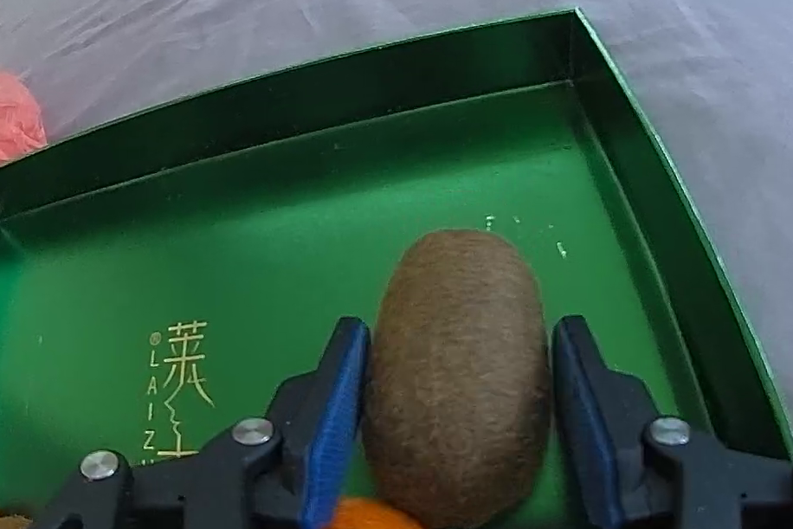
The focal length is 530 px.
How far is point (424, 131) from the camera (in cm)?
18.8
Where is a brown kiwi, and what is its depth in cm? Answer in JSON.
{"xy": [454, 425], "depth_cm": 9.0}
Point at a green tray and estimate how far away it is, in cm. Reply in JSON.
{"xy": [214, 229], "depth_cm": 17.3}
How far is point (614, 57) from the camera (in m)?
0.196
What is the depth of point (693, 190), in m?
0.154
